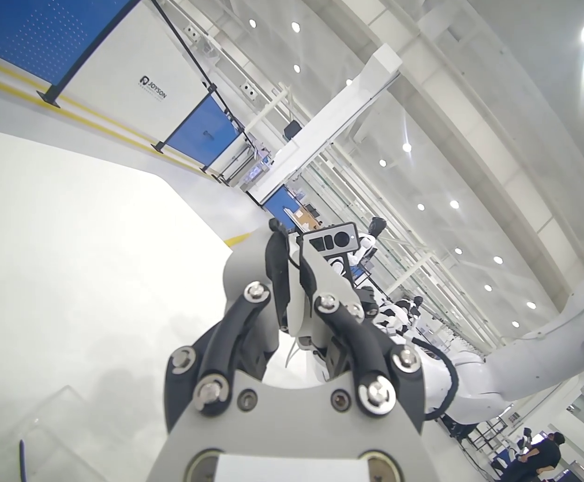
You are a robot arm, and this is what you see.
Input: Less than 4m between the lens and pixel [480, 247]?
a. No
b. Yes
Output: a
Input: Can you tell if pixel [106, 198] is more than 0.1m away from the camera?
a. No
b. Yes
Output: b
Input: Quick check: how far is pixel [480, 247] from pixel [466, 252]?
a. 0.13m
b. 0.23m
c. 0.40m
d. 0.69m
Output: c
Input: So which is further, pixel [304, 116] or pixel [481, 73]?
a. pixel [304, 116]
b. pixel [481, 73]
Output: a
